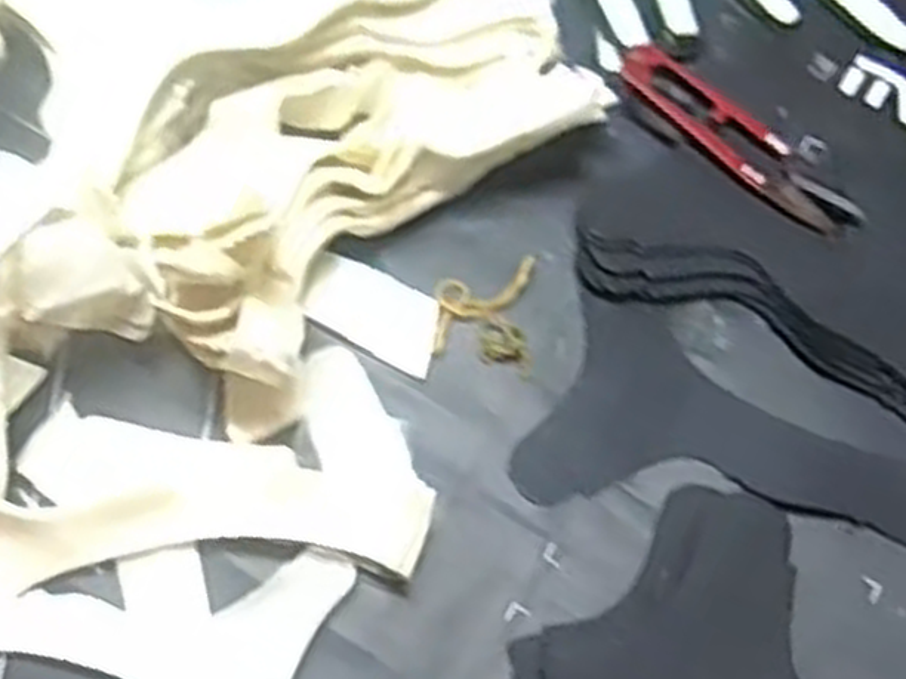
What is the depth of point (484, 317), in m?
0.410
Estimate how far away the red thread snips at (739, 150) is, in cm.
42.8
